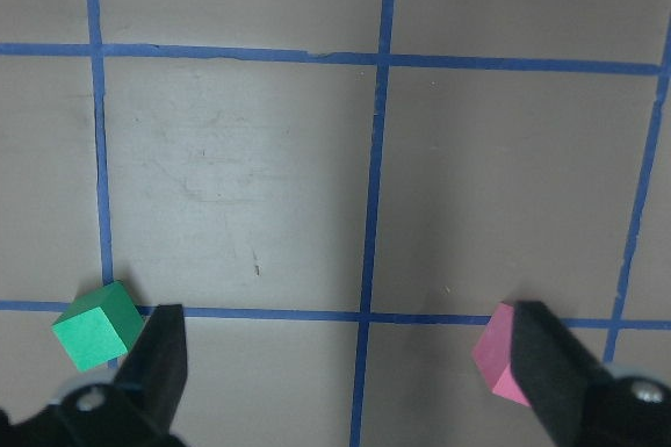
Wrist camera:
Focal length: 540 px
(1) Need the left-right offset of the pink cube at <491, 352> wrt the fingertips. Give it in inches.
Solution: right: 5.8 in
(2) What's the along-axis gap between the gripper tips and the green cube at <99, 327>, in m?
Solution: 0.270 m
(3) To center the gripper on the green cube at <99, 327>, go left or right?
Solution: left
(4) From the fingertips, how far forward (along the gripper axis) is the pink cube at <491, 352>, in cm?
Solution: 30.6 cm
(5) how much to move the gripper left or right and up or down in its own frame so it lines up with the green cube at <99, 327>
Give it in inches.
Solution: left: 7.6 in, down: 5.7 in
